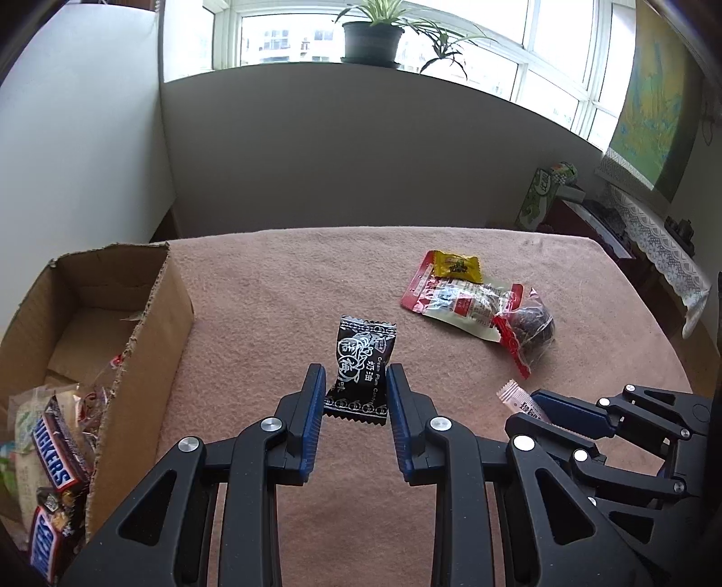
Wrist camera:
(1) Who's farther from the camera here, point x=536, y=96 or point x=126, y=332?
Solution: point x=536, y=96
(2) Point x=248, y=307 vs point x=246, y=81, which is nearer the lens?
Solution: point x=248, y=307
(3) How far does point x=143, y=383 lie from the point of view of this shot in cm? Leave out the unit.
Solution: 11.0
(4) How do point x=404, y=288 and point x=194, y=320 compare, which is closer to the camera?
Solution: point x=194, y=320
